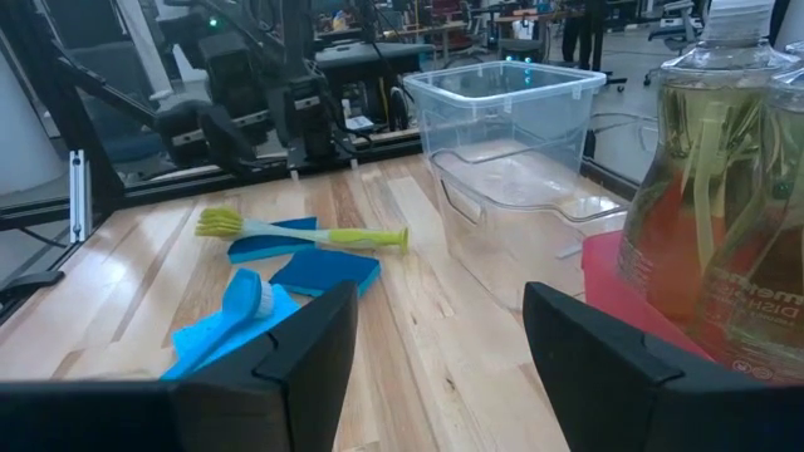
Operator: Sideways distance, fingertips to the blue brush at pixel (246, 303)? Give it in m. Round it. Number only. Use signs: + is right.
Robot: -0.15
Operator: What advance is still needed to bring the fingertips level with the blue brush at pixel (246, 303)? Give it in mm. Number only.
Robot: 213
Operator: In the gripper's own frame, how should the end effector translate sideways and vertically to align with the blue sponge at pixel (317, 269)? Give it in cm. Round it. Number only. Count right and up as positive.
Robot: -10, -14
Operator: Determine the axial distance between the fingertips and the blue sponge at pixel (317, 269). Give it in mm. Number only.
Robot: 289
